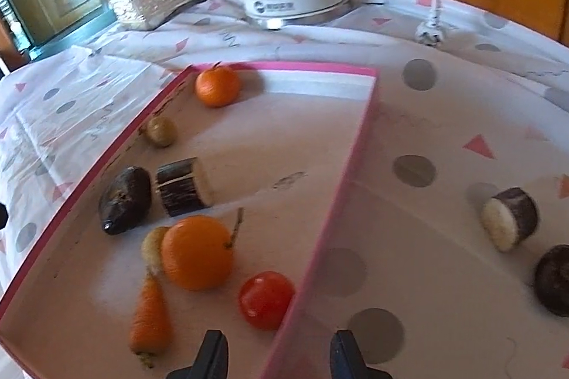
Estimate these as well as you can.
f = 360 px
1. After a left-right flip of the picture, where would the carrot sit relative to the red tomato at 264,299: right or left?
right
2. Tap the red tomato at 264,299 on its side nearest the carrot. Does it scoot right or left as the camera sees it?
right
